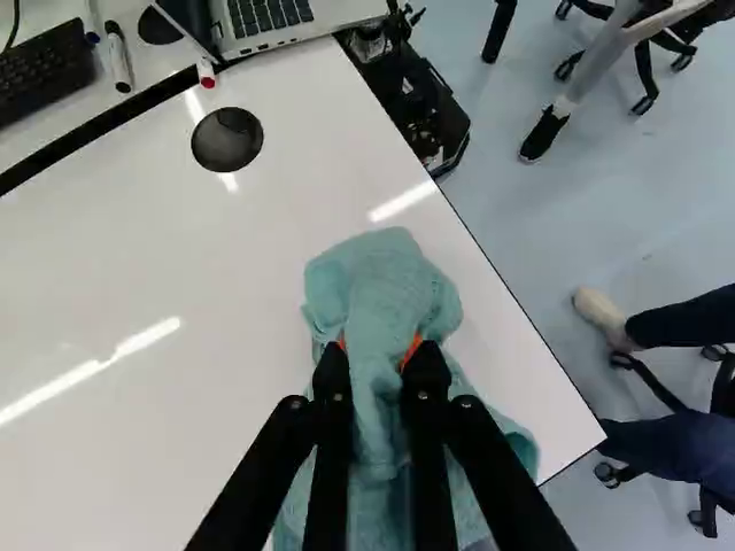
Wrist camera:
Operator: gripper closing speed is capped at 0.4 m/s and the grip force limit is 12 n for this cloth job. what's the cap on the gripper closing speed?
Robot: the closing speed is capped at 0.4 m/s.
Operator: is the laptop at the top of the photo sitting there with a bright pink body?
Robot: no, the laptop's body is silvery grey, with black keys.
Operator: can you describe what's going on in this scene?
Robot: a black two-fingered gripper is at a teal cloth on a glossy white table. there's a laptop, a black keyboard and some markers toward the top, and people's legs and feet plus wheeled chair bases show on the pale floor to the right.
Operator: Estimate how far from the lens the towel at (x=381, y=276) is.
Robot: approx. 141 mm
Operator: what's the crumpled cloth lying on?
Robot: it's lying on a shiny white table.
